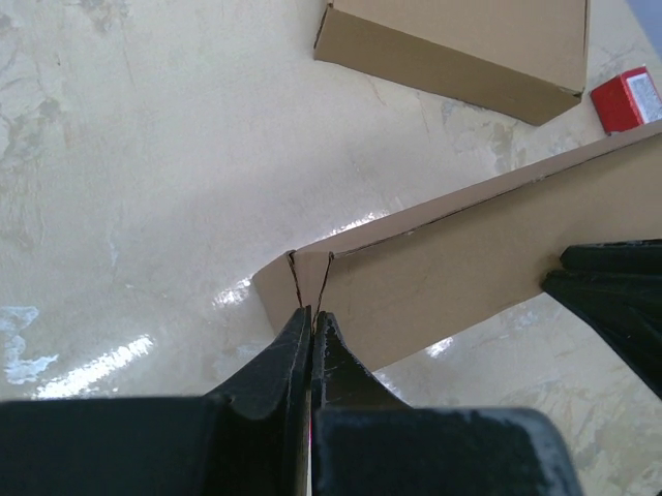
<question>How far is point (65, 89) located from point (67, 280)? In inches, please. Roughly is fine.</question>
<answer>roughly 6 inches</answer>
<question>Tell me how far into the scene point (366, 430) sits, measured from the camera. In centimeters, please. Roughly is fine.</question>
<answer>3 centimeters.</answer>
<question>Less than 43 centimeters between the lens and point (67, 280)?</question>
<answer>yes</answer>
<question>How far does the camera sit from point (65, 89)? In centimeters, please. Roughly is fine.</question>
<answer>It's 33 centimeters away.</answer>
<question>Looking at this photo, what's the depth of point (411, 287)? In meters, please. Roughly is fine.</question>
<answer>Maybe 0.18 meters.</answer>
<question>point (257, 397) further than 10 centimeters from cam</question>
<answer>no</answer>
